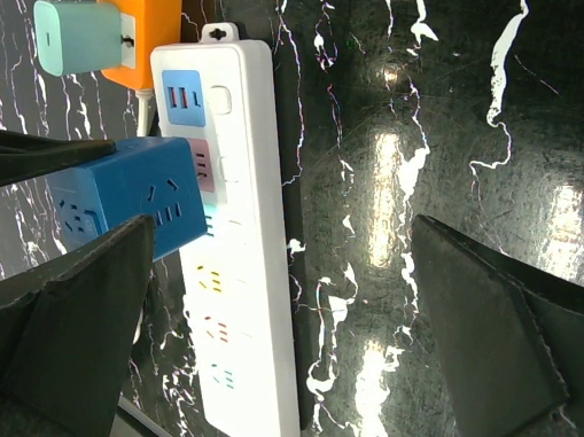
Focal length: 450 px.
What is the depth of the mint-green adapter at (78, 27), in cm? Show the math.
True span: about 4.1 cm
Opposite edges: (78, 2), (78, 72)
Span in pixels = 72 - 2 = 70 px
Depth = focal length * true span / span in pixels = 450 * 4.1 / 70 = 26.4 cm
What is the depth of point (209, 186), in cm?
28.2
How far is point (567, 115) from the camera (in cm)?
18.4
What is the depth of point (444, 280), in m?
0.12
